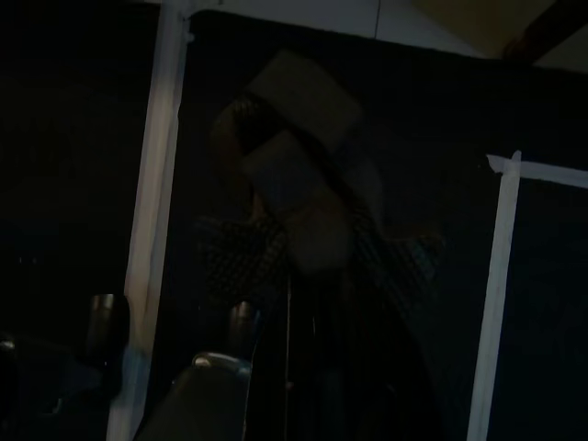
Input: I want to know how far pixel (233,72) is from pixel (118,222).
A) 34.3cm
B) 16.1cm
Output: A
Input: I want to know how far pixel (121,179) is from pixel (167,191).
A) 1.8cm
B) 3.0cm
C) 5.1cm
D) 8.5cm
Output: D
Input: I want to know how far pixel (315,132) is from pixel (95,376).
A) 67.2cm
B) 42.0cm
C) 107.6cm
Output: A
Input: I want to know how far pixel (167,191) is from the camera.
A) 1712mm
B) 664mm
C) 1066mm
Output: B
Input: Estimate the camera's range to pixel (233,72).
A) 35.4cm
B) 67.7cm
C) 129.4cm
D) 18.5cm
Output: B
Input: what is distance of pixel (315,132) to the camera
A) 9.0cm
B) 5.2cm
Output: A
